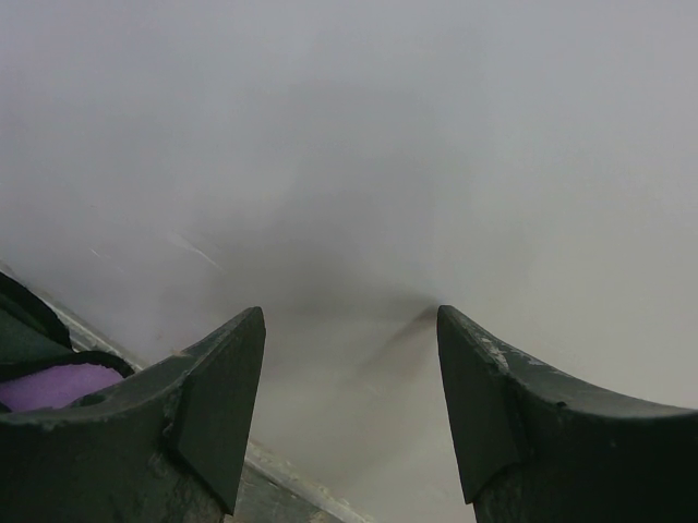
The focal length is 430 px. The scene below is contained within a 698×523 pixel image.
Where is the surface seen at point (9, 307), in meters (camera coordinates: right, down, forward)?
(-0.188, 0.026, 0.229)

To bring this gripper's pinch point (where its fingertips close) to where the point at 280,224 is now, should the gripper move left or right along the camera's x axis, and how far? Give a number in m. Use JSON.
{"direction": "left", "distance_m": 0.024}

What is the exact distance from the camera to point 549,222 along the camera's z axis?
11.8cm

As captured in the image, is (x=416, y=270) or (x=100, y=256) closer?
(x=416, y=270)

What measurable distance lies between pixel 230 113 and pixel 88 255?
121 millimetres

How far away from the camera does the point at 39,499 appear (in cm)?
4.8

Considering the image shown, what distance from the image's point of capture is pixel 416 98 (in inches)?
4.29

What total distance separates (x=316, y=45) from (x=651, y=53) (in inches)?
2.98

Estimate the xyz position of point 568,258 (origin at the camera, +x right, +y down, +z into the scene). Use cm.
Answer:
(6.2, -0.1, 12.3)

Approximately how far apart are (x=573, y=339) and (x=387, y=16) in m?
0.113

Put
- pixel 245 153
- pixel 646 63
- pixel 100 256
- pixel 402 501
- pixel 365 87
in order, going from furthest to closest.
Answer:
pixel 402 501
pixel 100 256
pixel 245 153
pixel 365 87
pixel 646 63

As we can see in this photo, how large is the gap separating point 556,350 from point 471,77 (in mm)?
95

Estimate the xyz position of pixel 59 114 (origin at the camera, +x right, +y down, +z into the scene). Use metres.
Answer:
(-0.106, -0.052, 0.151)

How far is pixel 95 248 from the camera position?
19.5cm

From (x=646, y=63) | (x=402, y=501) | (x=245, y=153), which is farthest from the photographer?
(x=402, y=501)

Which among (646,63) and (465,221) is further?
(465,221)

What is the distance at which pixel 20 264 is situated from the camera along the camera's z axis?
0.225 meters

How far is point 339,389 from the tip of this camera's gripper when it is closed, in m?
0.068

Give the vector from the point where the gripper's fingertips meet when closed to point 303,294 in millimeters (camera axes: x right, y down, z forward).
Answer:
(-18, -6, 19)

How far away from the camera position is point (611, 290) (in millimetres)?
124

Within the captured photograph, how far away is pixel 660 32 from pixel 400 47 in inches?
2.13

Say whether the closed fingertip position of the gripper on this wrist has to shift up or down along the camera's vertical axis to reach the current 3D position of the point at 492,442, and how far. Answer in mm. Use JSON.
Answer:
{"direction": "down", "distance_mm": 20}

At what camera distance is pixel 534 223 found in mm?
120

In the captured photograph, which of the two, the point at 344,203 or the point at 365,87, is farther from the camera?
the point at 344,203

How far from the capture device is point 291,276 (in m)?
0.164

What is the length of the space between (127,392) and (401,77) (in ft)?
0.306

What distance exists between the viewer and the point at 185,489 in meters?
0.080
